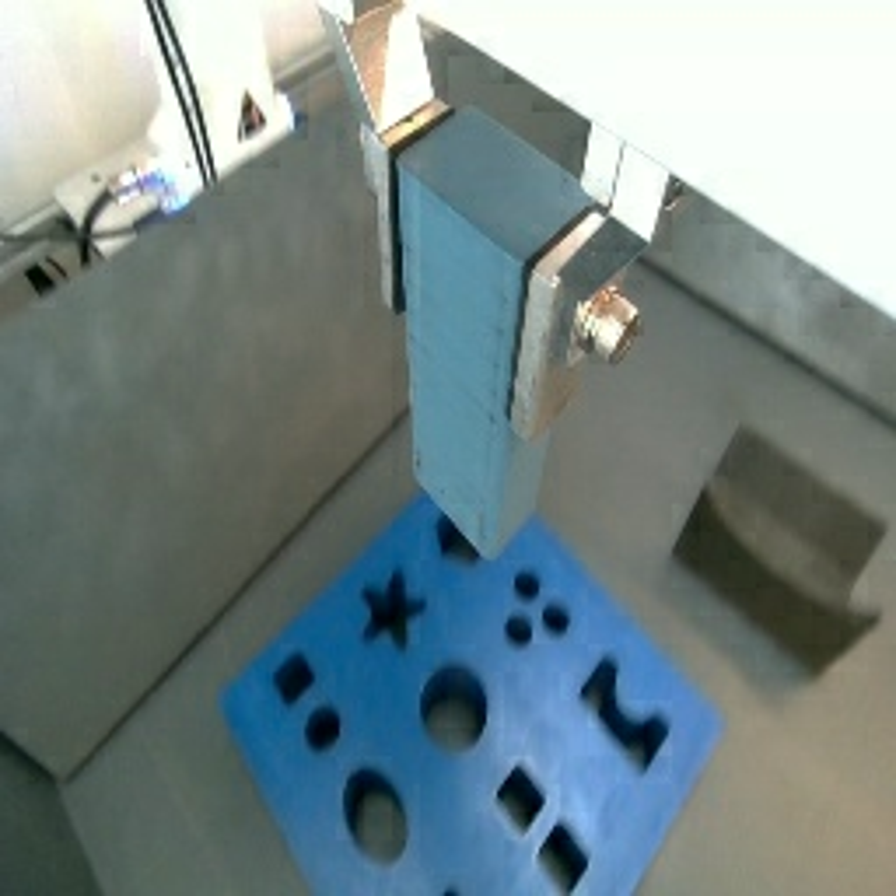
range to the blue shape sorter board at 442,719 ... 379 mm
